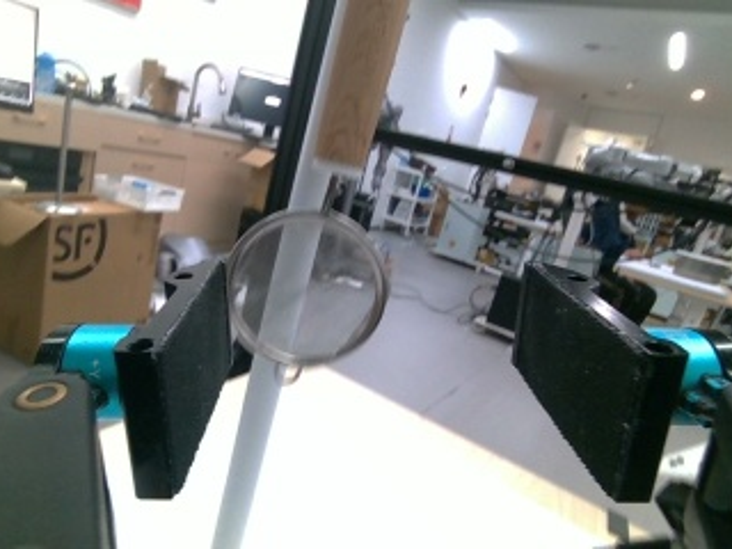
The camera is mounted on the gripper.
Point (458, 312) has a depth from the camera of 349.8 cm.
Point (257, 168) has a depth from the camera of 295.9 cm.
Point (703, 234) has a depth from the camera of 409.0 cm.
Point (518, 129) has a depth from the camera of 496.9 cm.
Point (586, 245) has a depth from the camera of 316.8 cm.
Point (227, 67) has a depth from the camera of 359.4 cm.
